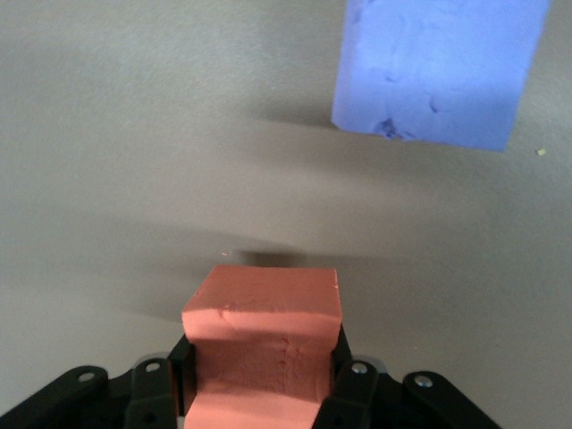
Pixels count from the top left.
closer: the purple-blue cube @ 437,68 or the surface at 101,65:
purple-blue cube @ 437,68
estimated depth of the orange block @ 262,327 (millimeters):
134
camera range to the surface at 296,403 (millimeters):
141
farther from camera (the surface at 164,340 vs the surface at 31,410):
surface at 164,340
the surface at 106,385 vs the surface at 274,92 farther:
surface at 274,92
